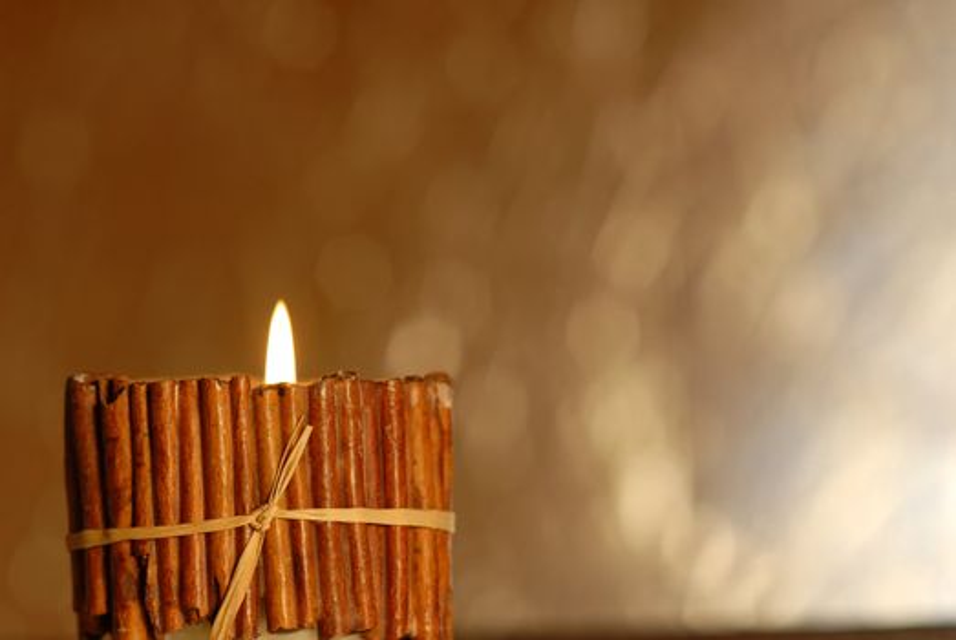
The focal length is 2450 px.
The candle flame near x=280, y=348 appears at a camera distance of 67.1 centimetres.
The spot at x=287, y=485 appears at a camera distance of 64.2 centimetres.
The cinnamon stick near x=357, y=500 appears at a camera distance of 65.0 centimetres.
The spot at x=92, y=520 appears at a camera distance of 63.9 centimetres.
